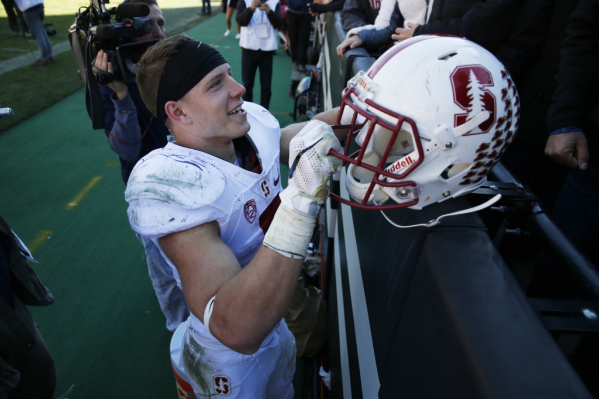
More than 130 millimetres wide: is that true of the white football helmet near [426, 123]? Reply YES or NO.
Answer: YES
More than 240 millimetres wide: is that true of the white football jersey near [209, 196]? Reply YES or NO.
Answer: YES
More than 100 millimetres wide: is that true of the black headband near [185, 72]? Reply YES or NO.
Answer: NO
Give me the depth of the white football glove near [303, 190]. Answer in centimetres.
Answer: Looks like 75.5 centimetres.
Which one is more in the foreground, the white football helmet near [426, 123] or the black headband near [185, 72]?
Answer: The white football helmet is the nearer one.
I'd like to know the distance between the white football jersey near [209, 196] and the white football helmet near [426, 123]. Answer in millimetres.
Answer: I'd say 416 millimetres.
